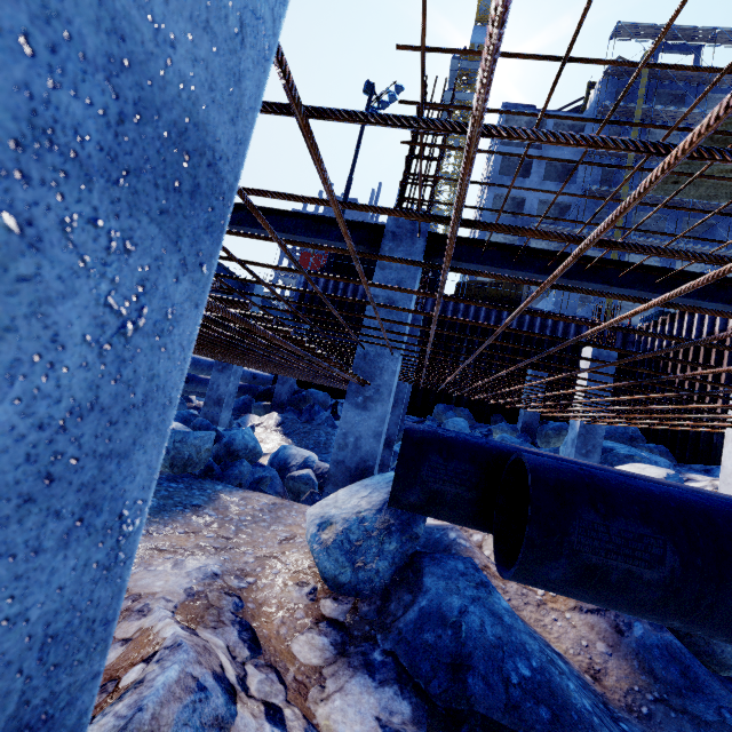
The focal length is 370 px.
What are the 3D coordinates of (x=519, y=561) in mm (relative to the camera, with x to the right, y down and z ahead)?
(749, 949, 1781)

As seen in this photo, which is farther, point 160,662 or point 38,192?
point 160,662

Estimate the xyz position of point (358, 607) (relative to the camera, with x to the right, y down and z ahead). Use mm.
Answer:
(-56, 1828, 2766)

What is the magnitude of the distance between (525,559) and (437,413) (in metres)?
14.6

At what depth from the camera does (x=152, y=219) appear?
450 millimetres

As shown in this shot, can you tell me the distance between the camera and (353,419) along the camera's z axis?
4941mm

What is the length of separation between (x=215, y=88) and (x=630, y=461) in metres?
11.2

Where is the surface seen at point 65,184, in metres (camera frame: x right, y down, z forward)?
(-0.28, -0.17, 0.34)

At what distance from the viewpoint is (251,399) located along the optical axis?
16.9 m

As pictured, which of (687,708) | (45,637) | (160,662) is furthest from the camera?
(687,708)

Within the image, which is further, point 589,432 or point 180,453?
point 589,432

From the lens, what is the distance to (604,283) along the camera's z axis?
5.00m

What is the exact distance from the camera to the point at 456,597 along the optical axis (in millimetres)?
2648

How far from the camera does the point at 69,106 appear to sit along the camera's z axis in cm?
33

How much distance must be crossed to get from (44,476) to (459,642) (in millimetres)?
2806

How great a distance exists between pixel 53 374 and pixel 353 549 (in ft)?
10.00

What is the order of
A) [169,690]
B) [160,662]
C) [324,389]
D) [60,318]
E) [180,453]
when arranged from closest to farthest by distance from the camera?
[60,318] < [169,690] < [160,662] < [180,453] < [324,389]

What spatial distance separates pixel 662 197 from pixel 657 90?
1157 centimetres

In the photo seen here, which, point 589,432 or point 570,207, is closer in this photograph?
point 589,432

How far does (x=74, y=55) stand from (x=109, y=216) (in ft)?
0.45

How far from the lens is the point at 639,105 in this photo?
102 ft

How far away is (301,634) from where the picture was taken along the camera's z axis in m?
2.49

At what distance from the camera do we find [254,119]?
24.1 inches
